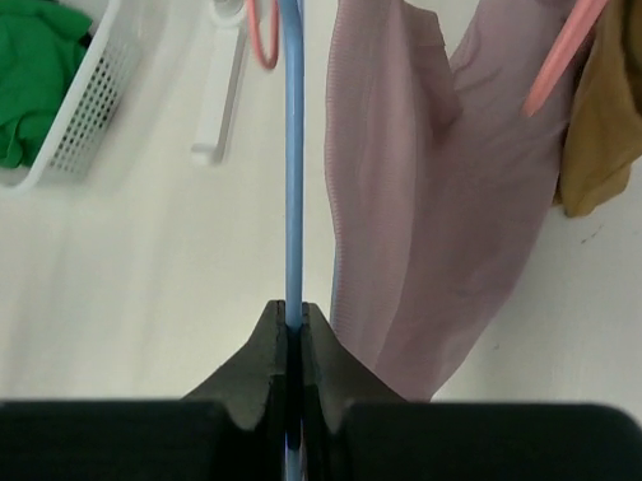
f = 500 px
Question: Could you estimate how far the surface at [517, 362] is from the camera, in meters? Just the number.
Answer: 0.452

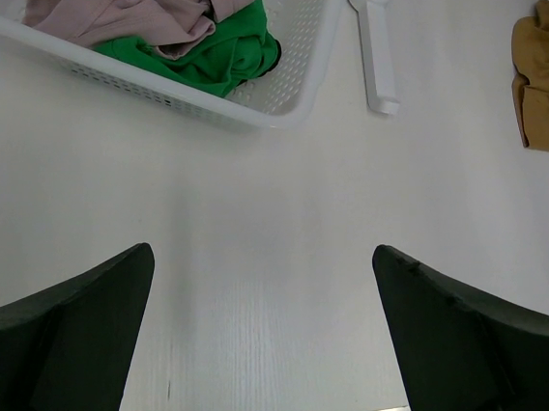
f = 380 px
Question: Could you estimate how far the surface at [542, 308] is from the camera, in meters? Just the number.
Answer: 0.473

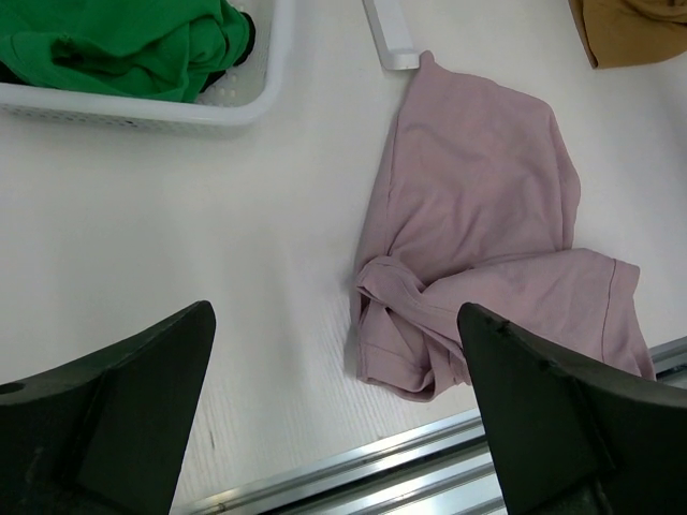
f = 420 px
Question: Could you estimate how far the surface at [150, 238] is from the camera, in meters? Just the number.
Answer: 0.360

